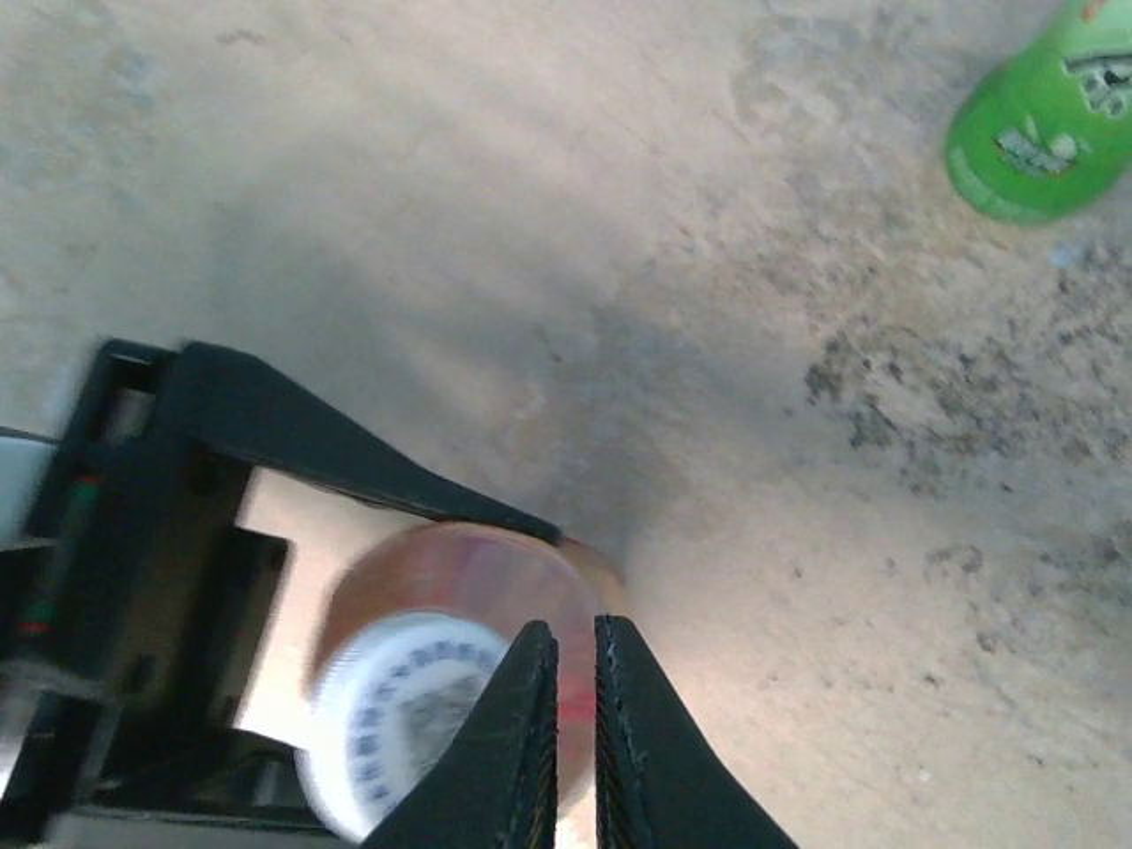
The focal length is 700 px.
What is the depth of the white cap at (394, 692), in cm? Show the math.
Real span ~ 3.5 cm
Endpoints: (317, 813), (444, 615)
Apparent span = sqrt((444 - 317)**2 + (813 - 615)**2) = 235 px
Depth = focal length * real span / apparent span = 700 * 3.5 / 235 = 10.4 cm
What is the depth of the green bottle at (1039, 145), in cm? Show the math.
Real span ~ 7.3 cm
Endpoints: (1039, 38), (1039, 221)
Apparent span = 221 - 38 = 183 px
Depth = focal length * real span / apparent span = 700 * 7.3 / 183 = 27.9 cm
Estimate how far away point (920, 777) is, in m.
0.253
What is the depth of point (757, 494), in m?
0.280
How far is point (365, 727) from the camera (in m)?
0.102
